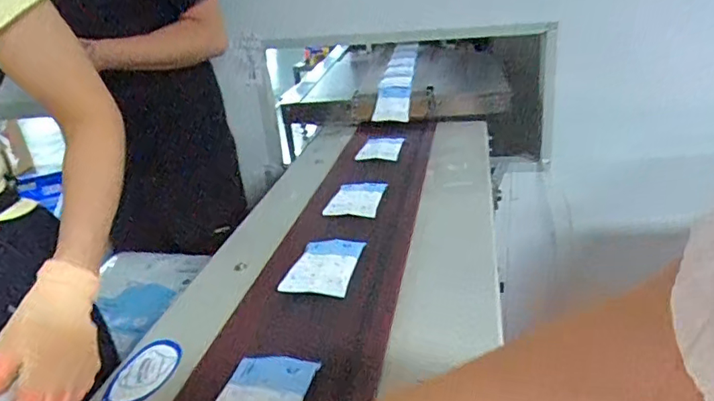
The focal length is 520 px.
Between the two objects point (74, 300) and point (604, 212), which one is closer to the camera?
point (74, 300)

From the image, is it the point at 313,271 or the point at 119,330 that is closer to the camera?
the point at 313,271

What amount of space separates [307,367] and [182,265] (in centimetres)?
76.0

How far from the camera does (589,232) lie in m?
1.512

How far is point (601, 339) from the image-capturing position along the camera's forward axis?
0.250 m

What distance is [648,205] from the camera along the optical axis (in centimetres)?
145.3

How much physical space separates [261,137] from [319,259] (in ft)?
2.552

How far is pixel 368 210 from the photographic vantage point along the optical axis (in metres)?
0.849

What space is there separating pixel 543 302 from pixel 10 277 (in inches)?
64.43

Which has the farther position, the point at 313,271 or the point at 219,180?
the point at 219,180

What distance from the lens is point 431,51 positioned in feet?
4.864

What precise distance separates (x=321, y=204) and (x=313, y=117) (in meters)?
0.304

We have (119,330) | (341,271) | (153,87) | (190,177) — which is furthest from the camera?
(190,177)

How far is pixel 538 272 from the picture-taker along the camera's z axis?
1683 mm

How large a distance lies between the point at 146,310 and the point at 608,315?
3.142 feet

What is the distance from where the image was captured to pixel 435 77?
1.672 metres

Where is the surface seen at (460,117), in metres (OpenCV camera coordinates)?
(0.269, -0.215, 1.345)

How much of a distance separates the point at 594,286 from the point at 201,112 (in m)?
1.364

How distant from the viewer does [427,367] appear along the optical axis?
139.7cm

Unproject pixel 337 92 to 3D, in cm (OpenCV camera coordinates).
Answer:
(-8.1, -44.5, 212.5)

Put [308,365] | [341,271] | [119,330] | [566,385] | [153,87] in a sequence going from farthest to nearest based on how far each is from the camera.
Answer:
[153,87] → [119,330] → [341,271] → [308,365] → [566,385]

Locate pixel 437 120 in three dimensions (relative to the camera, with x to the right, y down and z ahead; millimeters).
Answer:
(207, -207, 1339)

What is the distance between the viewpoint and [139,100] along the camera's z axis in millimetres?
1266
